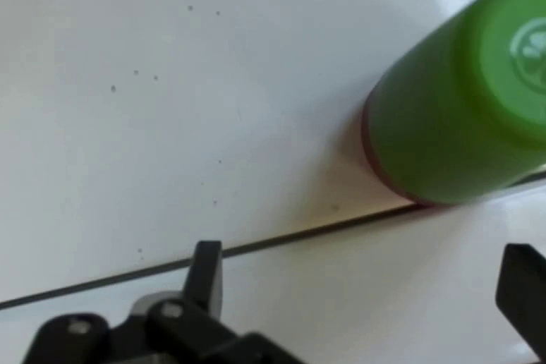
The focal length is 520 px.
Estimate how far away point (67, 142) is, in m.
0.26
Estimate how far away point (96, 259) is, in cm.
25.0
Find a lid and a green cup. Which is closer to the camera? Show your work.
Lid: pixel (52, 160), depth ≈ 25.6 cm
Green cup: pixel (500, 97), depth ≈ 15.3 cm
Compare the depths: 15.3 < 25.6
Answer: green cup
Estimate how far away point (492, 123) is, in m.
0.16
